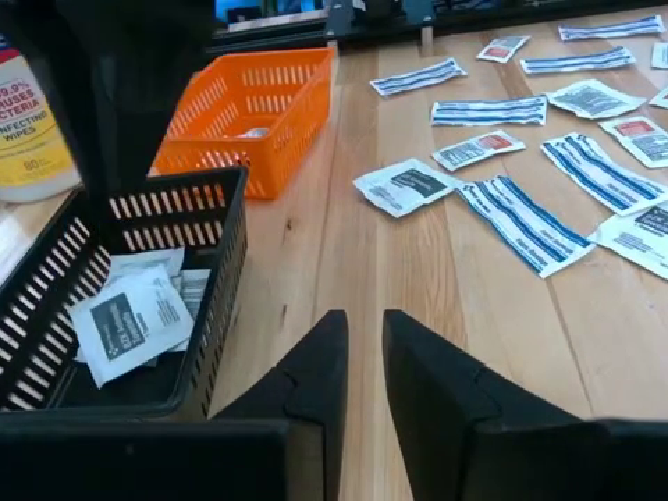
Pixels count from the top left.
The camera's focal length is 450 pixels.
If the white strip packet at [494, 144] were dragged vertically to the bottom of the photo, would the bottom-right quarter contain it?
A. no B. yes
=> B
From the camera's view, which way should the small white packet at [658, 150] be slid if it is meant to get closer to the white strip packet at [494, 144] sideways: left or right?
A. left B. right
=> A
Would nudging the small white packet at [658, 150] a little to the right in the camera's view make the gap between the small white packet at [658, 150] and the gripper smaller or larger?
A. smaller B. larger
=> B
